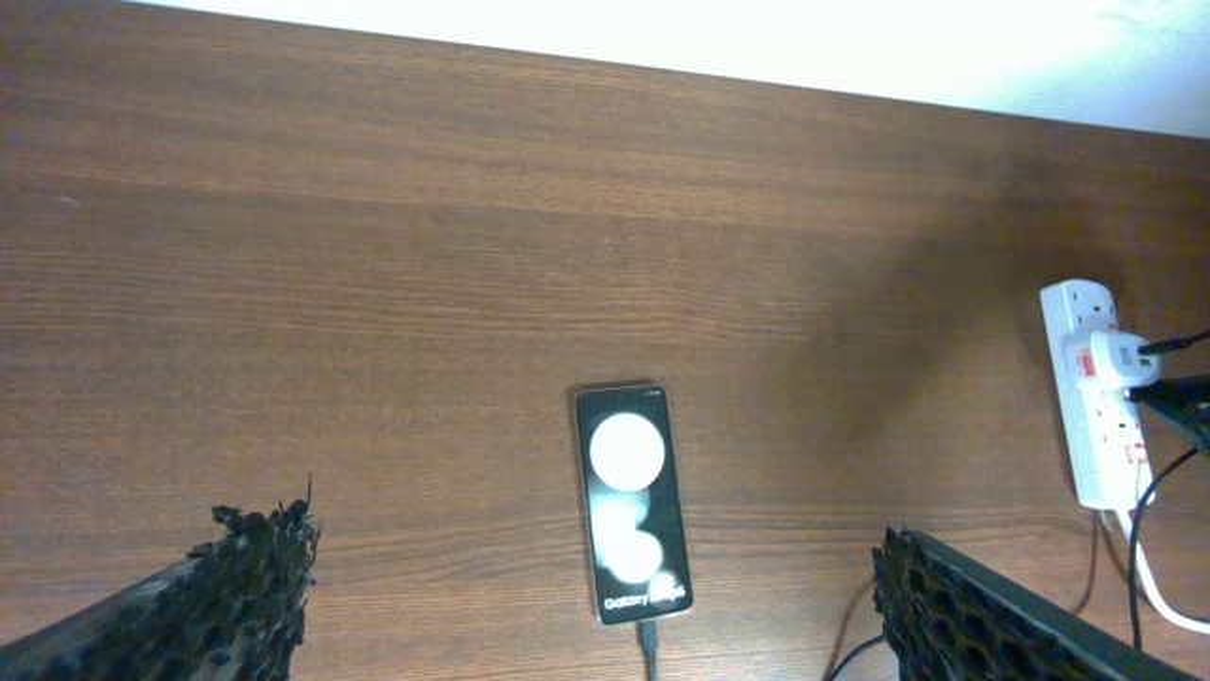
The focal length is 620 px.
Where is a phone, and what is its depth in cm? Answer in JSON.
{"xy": [628, 460], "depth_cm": 45.6}
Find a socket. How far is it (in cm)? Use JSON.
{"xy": [1106, 447], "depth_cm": 53.6}
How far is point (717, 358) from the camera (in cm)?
49.9
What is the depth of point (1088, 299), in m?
0.570
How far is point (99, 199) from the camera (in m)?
0.422
